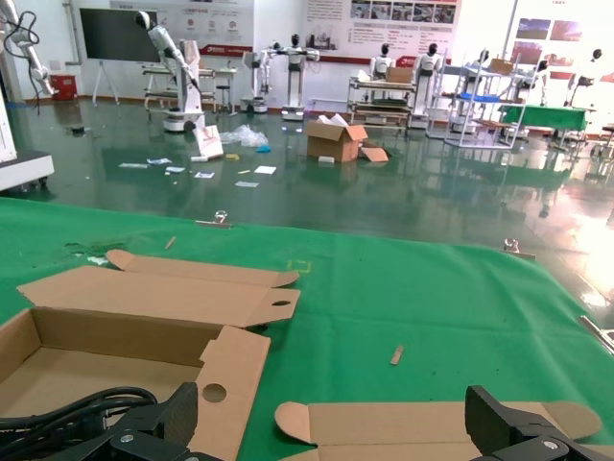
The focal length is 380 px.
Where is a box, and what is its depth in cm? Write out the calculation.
Pixel: (333, 141)
Edges: (308, 140), (359, 144)
Size in the image = sqrt((359 - 308)^2 + (144 - 140)^2) = 51 px
Real size ≈ 55.8 cm
Depth = focal length * real size / size in the image = 380 * 55.8 / 51 = 415.8 cm
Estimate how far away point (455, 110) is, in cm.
520.9
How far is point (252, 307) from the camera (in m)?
0.464
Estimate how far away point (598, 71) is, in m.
4.852
